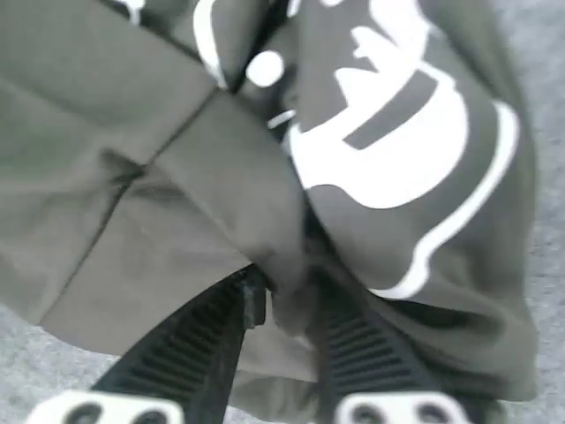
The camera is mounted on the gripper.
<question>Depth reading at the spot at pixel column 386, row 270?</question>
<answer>Around 4.5 inches</answer>
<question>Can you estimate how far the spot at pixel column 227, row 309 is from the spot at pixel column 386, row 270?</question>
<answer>Around 1.8 inches</answer>
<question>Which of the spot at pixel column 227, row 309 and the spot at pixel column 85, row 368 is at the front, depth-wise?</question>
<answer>The spot at pixel column 227, row 309</answer>
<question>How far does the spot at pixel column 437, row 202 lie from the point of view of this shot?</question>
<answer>Around 4.4 inches</answer>
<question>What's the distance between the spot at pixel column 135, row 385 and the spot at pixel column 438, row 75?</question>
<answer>Around 4.1 inches</answer>
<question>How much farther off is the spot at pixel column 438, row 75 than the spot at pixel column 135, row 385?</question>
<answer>Around 1.1 inches</answer>
